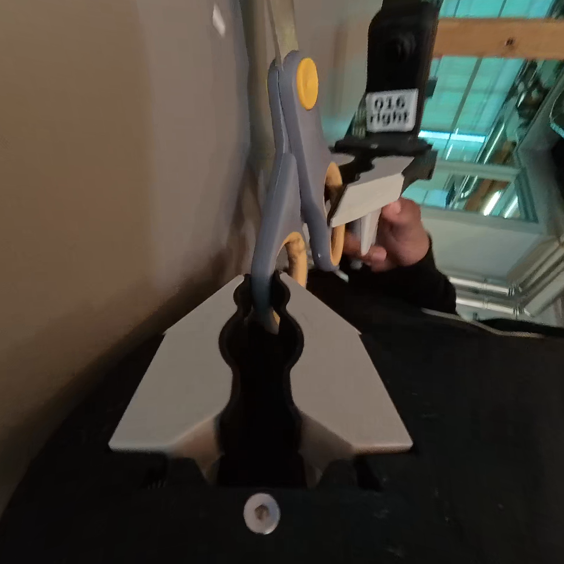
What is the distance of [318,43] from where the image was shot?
234mm

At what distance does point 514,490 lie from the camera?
188 millimetres

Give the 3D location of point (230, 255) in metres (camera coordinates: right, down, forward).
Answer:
(-0.028, -0.013, 0.163)

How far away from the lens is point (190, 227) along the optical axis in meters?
0.119

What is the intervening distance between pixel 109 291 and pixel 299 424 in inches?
2.52

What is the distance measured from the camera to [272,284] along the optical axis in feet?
0.430

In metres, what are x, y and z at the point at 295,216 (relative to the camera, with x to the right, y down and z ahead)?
(0.005, -0.029, 0.147)

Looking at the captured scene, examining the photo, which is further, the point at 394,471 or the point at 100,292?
the point at 100,292

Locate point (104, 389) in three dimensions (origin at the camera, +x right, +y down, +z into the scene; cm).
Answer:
(-4.5, 2.7, 7.2)

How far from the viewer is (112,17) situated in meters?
0.072

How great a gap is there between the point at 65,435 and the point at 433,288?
33.4 centimetres

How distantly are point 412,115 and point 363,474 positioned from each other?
0.281 metres

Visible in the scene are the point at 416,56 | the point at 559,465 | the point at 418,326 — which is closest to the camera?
the point at 559,465

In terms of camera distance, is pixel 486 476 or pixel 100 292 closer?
pixel 486 476

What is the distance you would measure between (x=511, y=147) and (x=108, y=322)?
6239 millimetres

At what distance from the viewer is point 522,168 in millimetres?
3596

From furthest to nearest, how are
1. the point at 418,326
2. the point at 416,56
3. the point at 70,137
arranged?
the point at 418,326 → the point at 416,56 → the point at 70,137

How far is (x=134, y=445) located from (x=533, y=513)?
0.244m

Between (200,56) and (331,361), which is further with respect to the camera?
(200,56)

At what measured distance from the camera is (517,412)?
22.2 cm

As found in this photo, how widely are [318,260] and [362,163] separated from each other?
11.4cm

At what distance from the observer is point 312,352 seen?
87 millimetres

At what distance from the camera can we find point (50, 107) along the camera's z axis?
62mm
